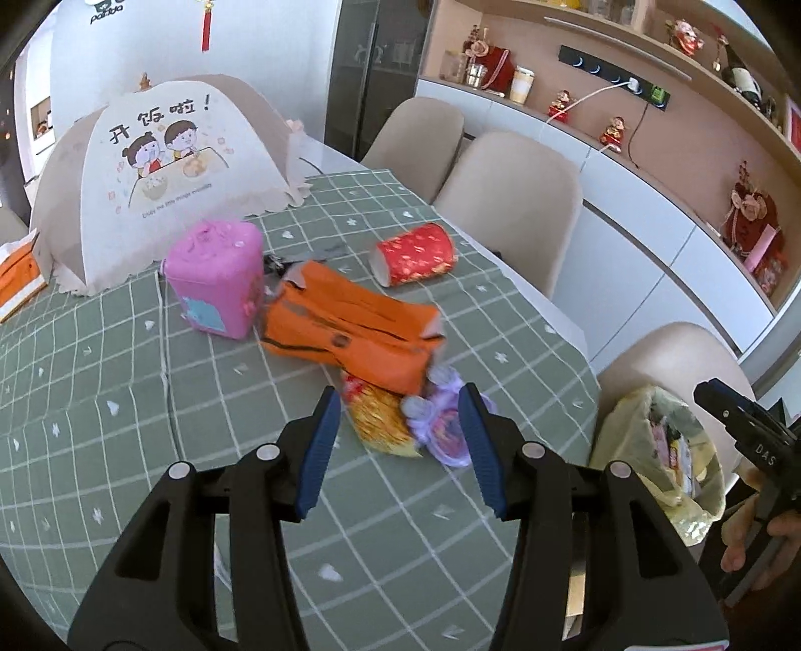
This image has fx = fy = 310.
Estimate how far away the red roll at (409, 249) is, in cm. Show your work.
Actual span ≈ 5.7 cm
Endpoints: (403, 233), (421, 279)
Apparent span = √((421 − 403)² + (279 − 233)²) = 49 px
Depth = focal length × actual span / apparent span = 310 × 5.7 / 49 = 36.1 cm
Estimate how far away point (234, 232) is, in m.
0.239
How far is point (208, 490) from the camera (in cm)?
6.1
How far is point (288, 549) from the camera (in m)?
0.167
